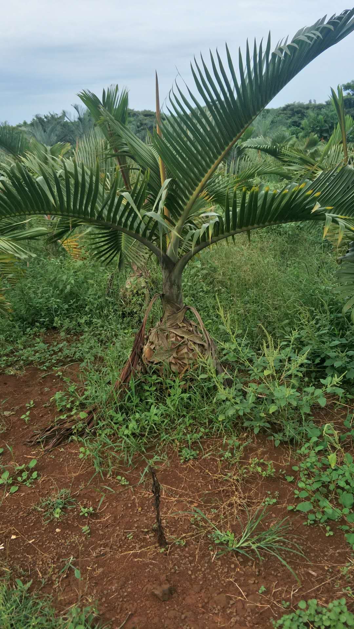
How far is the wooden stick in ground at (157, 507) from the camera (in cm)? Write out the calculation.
Endpoints: (151, 466), (161, 548)
Actual size ≈ 32.6 cm
Size in the image = sqrt((161 - 151)^2 + (548 - 466)^2) = 83 px
Focal length ≈ 460 px
Distance = focal length * actual size / size in the image = 460 * 32.6 / 83 = 180.7 cm
